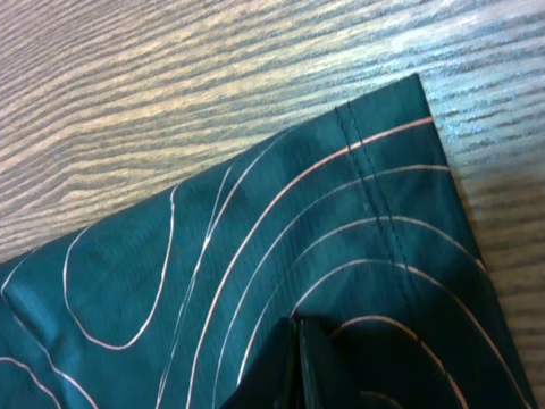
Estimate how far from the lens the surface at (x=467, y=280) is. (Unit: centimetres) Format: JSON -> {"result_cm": 8.4}
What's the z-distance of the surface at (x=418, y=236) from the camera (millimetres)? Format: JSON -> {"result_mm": 88}
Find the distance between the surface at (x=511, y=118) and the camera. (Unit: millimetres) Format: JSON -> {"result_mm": 80}
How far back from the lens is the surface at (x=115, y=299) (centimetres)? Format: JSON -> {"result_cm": 12.9}
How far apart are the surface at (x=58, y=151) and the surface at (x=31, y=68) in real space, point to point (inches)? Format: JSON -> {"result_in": 1.4}
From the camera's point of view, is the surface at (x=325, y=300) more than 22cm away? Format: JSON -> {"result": false}
